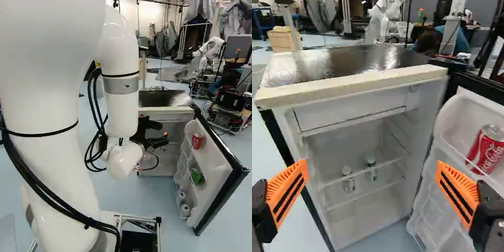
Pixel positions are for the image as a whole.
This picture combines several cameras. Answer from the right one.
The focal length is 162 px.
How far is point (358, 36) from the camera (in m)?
5.397
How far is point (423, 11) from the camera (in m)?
2.689
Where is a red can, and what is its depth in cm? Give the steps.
Position in the image: (490, 150)
Edge pixels: (471, 170), (501, 128)
Size in the image = √((501 - 471)² + (170 - 128)²) = 52 px
Actual size ≈ 10.9 cm
Depth = focal length × actual size / size in the image = 162 × 10.9 / 52 = 34.0 cm
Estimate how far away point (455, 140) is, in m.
0.439
